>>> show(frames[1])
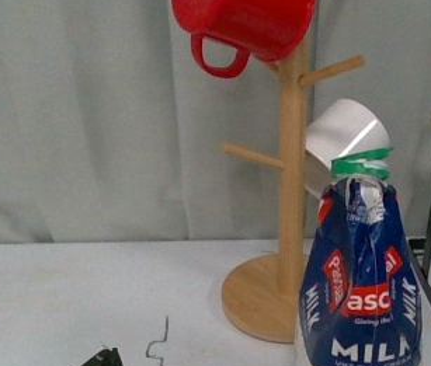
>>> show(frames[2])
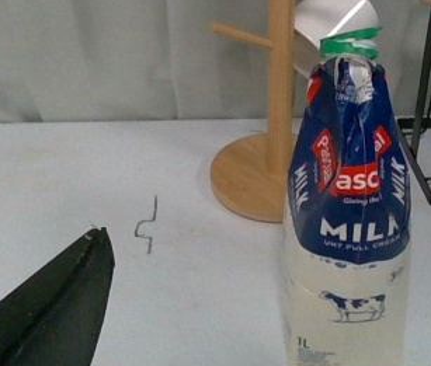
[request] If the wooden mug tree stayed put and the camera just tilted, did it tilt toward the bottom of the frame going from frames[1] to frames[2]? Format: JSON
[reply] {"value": "yes"}
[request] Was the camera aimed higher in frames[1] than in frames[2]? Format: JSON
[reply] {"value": "yes"}
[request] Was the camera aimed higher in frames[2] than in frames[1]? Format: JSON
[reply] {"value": "no"}
